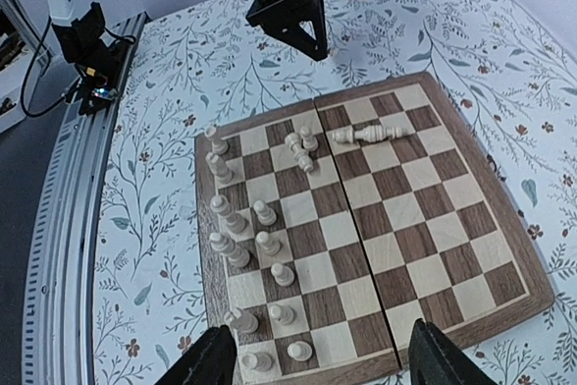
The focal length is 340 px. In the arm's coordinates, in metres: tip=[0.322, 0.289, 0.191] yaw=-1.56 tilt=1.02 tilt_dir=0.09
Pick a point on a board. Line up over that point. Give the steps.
Board: pixel (402, 231)
Where the gripper would land: (346, 354)
Error right in the picture ≈ 0.052 m
Error up in the picture ≈ 0.097 m
Picture right, in the arm's axes = (cos(yaw), sin(yaw)) = (cos(-1.56), sin(-1.56)) = (0.011, -1.000)
Picture up, in the arm's axes = (-sin(yaw), cos(yaw)) = (1.000, 0.011)
Move = error right × picture right + error up × picture up = 0.052 × (0.011, -1.000) + 0.097 × (1.000, 0.011) = (0.098, -0.051) m
Goal = tip + move = (0.322, 0.289) + (0.098, -0.051) = (0.420, 0.238) m
Length of the move = √(0.098² + (-0.051)²) = 0.110 m
Lined up before the move (within 0.02 m)? 0.110 ≥ 0.02, so no
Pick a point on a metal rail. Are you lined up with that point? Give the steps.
Metal rail: pixel (57, 364)
Where the gripper would land: (346, 354)
Error right in the picture ≈ -0.326 m
Error up in the picture ≈ -0.048 m
Picture right, in the arm's axes = (cos(yaw), sin(yaw)) = (cos(-1.56), sin(-1.56)) = (0.011, -1.000)
Picture up, in the arm's axes = (-sin(yaw), cos(yaw)) = (1.000, 0.011)
Move = error right × picture right + error up × picture up = -0.326 × (0.011, -1.000) + (-0.048) × (1.000, 0.011) = (-0.052, 0.325) m
Goal = tip + move = (0.322, 0.289) + (-0.052, 0.325) = (0.270, 0.614) m
Length of the move = √((-0.052)² + 0.325²) = 0.329 m
Lined up (within 0.02 m)? 0.329 ≥ 0.02, so no
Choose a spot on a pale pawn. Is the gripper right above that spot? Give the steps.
Pale pawn: pixel (219, 140)
Where the gripper would land: (346, 354)
Error right in the picture ≈ -0.121 m
Error up in the picture ≈ 0.207 m
Picture right, in the arm's axes = (cos(yaw), sin(yaw)) = (cos(-1.56), sin(-1.56)) = (0.011, -1.000)
Picture up, in the arm's axes = (-sin(yaw), cos(yaw)) = (1.000, 0.011)
Move = error right × picture right + error up × picture up = -0.121 × (0.011, -1.000) + 0.207 × (1.000, 0.011) = (0.206, 0.123) m
Goal = tip + move = (0.322, 0.289) + (0.206, 0.123) = (0.528, 0.412) m
Length of the move = √(0.206² + 0.123²) = 0.240 m
Lined up (within 0.02 m)? 0.240 ≥ 0.02, so no
